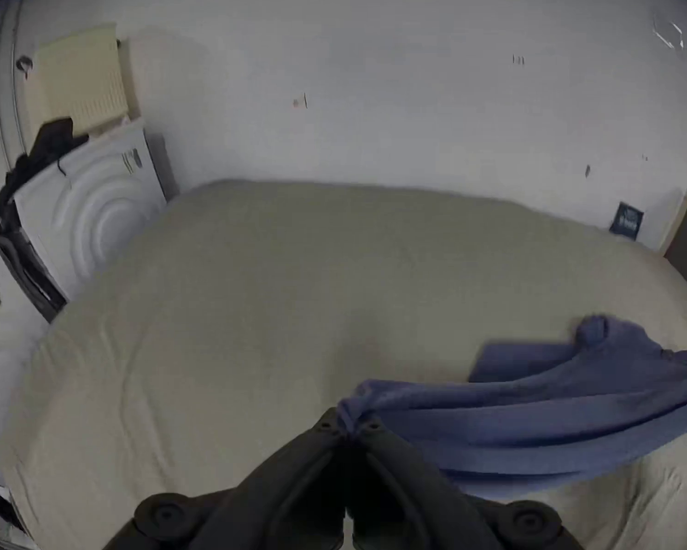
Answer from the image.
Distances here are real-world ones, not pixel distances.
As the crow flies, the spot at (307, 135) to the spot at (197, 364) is 74.2 centimetres.
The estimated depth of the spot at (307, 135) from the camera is 77.2 centimetres.
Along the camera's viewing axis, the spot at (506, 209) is 65.5 centimetres out.
